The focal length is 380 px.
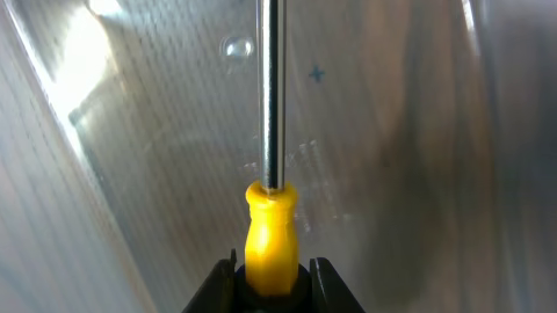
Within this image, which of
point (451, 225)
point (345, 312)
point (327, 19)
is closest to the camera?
point (345, 312)

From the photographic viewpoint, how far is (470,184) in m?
0.150

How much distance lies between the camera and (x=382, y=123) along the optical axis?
0.473ft

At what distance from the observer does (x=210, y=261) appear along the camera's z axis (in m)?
0.170

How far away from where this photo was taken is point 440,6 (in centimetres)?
13.0

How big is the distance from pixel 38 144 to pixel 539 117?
200mm

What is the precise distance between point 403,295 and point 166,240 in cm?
10.8

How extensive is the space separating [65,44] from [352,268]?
0.490 feet

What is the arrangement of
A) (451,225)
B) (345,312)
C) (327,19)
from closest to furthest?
(345,312), (327,19), (451,225)

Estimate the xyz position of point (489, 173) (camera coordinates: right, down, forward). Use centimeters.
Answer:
(8.2, 0.7, 14.8)

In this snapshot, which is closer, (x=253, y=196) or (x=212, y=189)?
(x=253, y=196)

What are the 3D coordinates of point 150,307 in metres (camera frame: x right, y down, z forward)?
(-0.062, 0.073, 0.180)

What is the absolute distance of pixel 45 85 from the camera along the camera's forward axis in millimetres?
149

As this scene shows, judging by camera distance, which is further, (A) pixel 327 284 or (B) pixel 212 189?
(B) pixel 212 189

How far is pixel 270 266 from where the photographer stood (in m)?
0.082

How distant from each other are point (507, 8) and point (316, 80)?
69mm

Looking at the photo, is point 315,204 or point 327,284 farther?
point 315,204

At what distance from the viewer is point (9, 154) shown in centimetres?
16.0

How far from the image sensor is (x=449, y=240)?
15.8cm

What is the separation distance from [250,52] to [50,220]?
0.393 feet

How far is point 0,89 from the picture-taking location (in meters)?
0.151

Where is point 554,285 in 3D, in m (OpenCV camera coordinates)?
(0.117, 0.055, 0.162)

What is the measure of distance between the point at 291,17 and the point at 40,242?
153 millimetres
